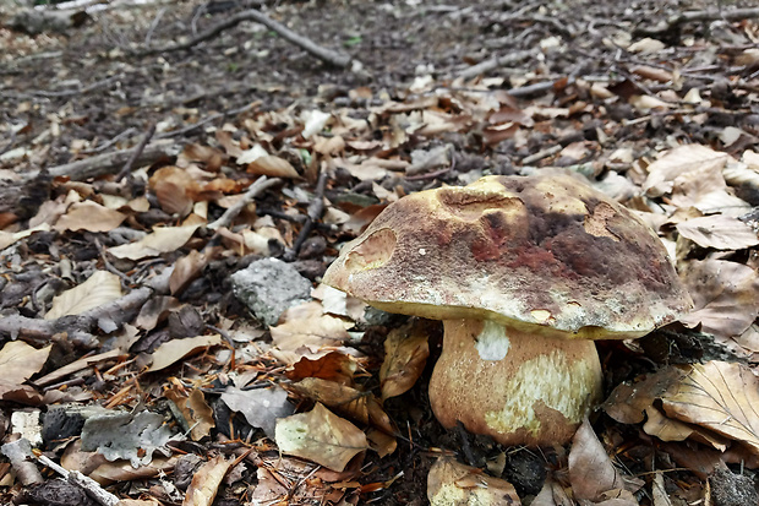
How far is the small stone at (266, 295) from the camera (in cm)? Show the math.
Edge pixels: (245, 306), (295, 268)
Real span ≈ 4.4 cm
Apparent span = √((295 − 245)² + (306 − 268)²) = 63 px
Focal length ≈ 600 px
Distance = focal length × real span / apparent span = 600 × 4.4 / 63 = 41.9 cm
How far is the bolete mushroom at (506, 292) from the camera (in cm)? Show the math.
Edge pixels: (383, 210), (588, 416)
Real span ≈ 13.3 cm
Apparent span = √((588 − 383)² + (416 − 210)²) = 291 px
Distance = focal length × real span / apparent span = 600 × 13.3 / 291 = 27.4 cm
